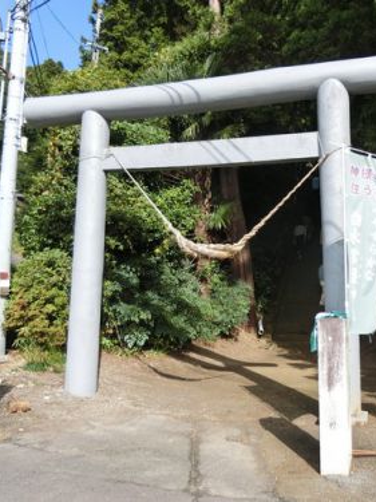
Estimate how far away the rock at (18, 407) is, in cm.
664.8
